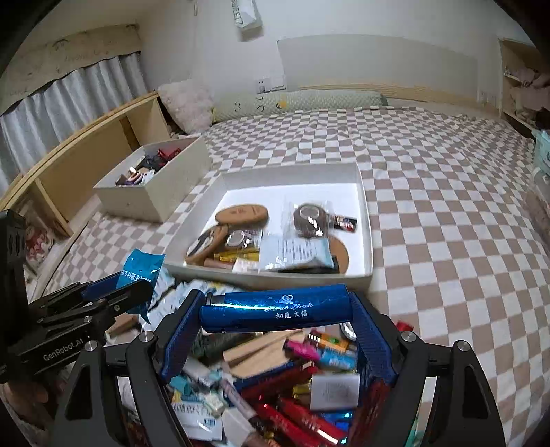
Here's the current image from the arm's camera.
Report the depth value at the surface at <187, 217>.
15.2 inches
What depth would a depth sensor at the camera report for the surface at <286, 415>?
5.6 inches
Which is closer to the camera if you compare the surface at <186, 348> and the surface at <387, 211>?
the surface at <186, 348>
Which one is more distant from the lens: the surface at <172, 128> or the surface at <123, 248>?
the surface at <172, 128>
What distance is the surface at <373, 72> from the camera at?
32.4 inches
